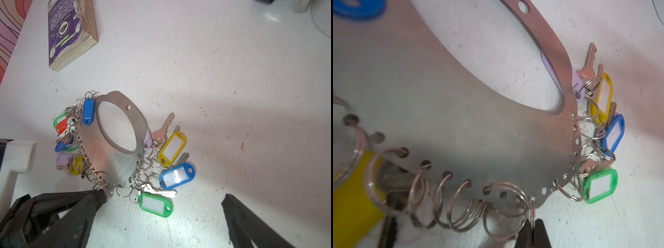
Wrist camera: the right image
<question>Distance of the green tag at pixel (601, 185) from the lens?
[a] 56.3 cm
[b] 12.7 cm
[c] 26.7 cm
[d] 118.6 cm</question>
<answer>b</answer>
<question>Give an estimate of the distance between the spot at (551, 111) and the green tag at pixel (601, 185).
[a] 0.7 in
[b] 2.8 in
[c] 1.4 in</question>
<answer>b</answer>
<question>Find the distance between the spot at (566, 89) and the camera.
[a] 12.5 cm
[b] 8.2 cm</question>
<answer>a</answer>
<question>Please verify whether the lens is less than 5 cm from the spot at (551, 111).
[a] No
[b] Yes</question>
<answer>a</answer>
